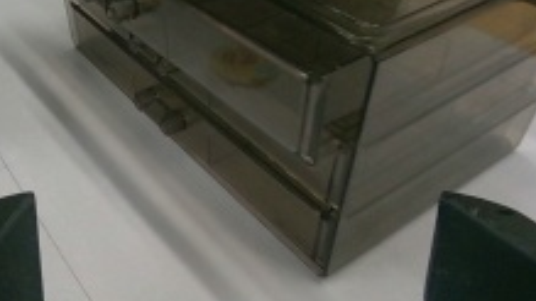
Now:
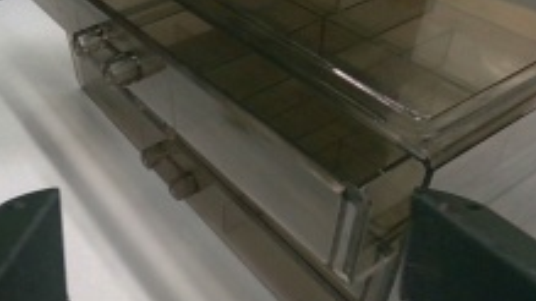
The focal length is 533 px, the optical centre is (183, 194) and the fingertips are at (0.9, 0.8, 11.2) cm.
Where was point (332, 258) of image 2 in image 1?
[300, 144]
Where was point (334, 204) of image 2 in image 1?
[300, 94]
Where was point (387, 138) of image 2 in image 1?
[345, 41]
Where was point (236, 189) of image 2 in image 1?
[221, 122]
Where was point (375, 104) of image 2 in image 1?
[338, 18]
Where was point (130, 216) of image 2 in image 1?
[123, 153]
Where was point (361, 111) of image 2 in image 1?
[326, 24]
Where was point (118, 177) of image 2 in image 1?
[111, 121]
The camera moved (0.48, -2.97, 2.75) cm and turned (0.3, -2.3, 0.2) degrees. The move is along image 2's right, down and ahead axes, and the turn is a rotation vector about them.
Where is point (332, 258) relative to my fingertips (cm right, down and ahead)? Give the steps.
In image 1: (300, 144)
Lens distortion: small
Corrected for the turn = (300, 144) rotated by (-0.3, 2.3, -0.2) degrees = (322, 146)
Disparity in y = 146 - 258 = -112 px
Pixels from centre = 146 - 194 = -48 px
Depth = (focal length * move down - pixels from centre * move ahead) / disparity = (533 * (-2.97) - (-48) * 2.75) / (-112) = (-1583.01 - (-132)) / (-112) = -1451.01 / (-112) = 13.0 cm
Right of the camera = (x - centre x) * depth / focal length = (332 - 183) * 13.0 / 533 = 3.6 cm
Down from the camera = (y - centre y) * depth / focal length = (258 - 194) * 13.0 / 533 = 1.6 cm
Offset = (right, down, depth) - fingertips = (3.6, 1.6, 13.0) - (0.9, 0.8, 11.2) = (2.7, 0.8, 1.8) cm
Between the fingers? maybe
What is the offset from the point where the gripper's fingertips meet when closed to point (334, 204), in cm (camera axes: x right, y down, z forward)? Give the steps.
In image 1: (300, 94)
Lens distortion: small
Corrected for the turn = (300, 94) rotated by (-0.3, 2.3, -0.2) degrees = (322, 95)
Disparity in y = 95 - 204 = -109 px
Pixels from centre = 95 - 194 = -99 px
Depth = (focal length * move down - pixels from centre * move ahead) / disparity = (533 * (-2.97) - (-99) * 2.75) / (-109) = (-1583.01 - (-272.25)) / (-109) = -1310.76 / (-109) = 12.0 cm
Right of the camera = (x - centre x) * depth / focal length = (334 - 183) * 12.0 / 533 = 3.4 cm
Down from the camera = (y - centre y) * depth / focal length = (204 - 194) * 12.0 / 533 = 0.2 cm
Offset = (right, down, depth) - fingertips = (3.4, 0.2, 12.0) - (0.9, 0.8, 11.2) = (2.5, -0.6, 0.8) cm
Between the fingers? maybe
